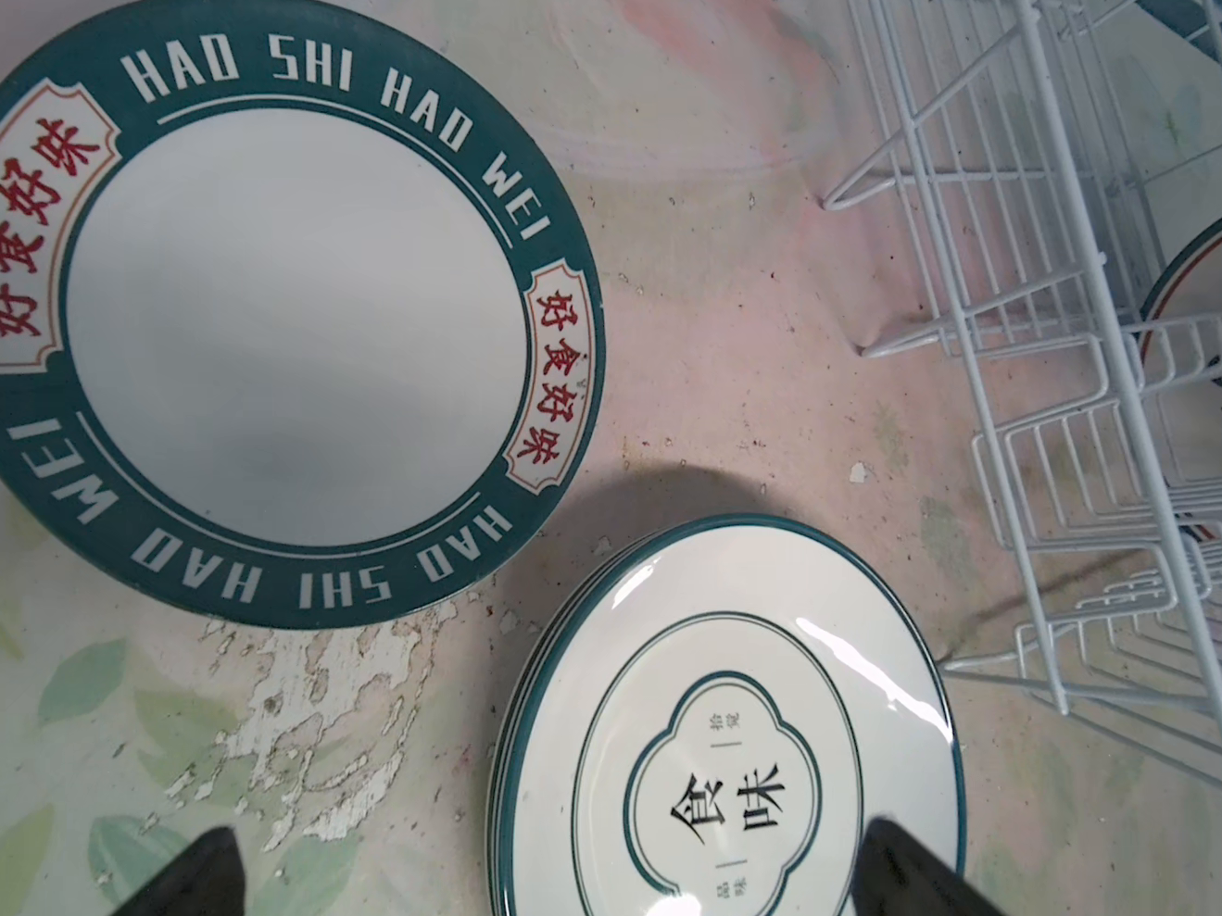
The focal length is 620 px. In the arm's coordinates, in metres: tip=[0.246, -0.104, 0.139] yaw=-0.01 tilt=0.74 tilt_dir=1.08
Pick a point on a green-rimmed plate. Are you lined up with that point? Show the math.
Green-rimmed plate: pixel (266, 307)
Going straight down, the gripper lands at: (388, 717)
Offset right in the picture ≈ -0.047 m
Offset up in the picture ≈ 0.121 m
Picture right, in the arm's axes = (cos(yaw), sin(yaw)) = (cos(-0.01), sin(-0.01)) = (1.000, -0.010)
Picture up, in the arm's axes = (-sin(yaw), cos(yaw)) = (0.010, 1.000)
Move = offset right × picture right + offset up × picture up = -0.047 × (1.000, -0.010) + 0.121 × (0.010, 1.000) = (-0.046, 0.121) m
New position = tip + move = (0.246, -0.104) + (-0.046, 0.121) = (0.200, 0.017) m
Length of the move = √((-0.046)² + 0.121²) = 0.129 m
Lined up (within 0.02 m)? 0.129 ≥ 0.02, so no
